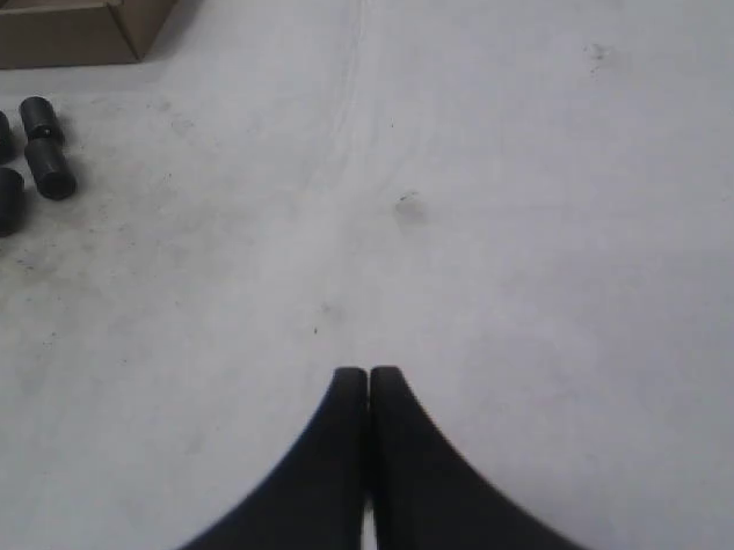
The spot at pixel [720, 171] — depth?
A) 5.8 inches B) 9.7 inches
B
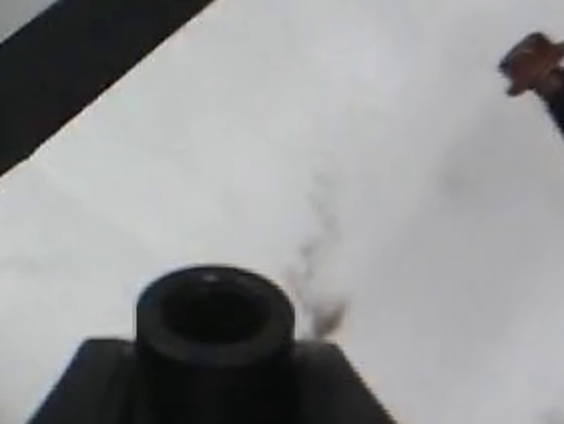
The spot at pixel [404, 292] — depth?
A) 38.8 inches B) 20.7 inches
B
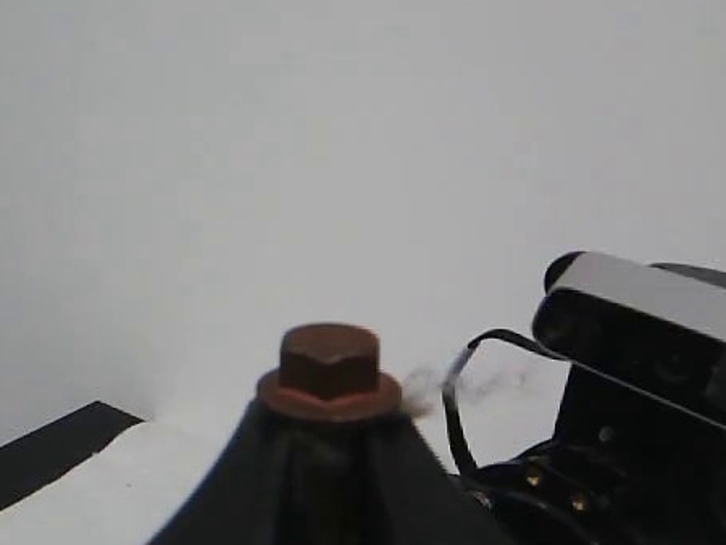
The spot at pixel [104, 363] — depth?
A) 20.7 inches B) 32.5 inches
B
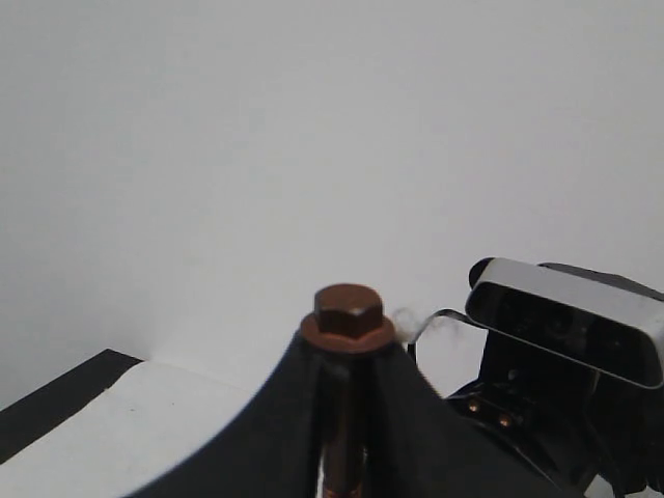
The spot at pixel [162, 389] — depth?
A) 59.5 inches B) 28.4 inches C) 13.5 inches
B
